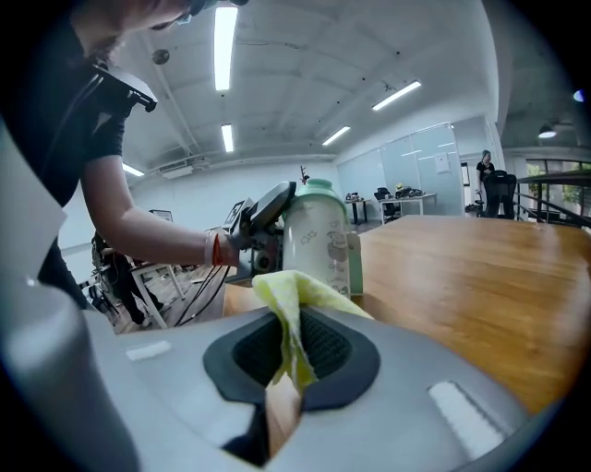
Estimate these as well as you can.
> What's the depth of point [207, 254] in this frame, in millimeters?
Roughly 232mm.
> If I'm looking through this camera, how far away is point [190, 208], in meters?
Roughly 4.103m.
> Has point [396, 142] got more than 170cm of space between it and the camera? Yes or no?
yes
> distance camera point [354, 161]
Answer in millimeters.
Its depth is about 4635mm.
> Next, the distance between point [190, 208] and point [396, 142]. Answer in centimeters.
Roughly 679.2cm.
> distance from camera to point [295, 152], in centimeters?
Close to 467.2cm.
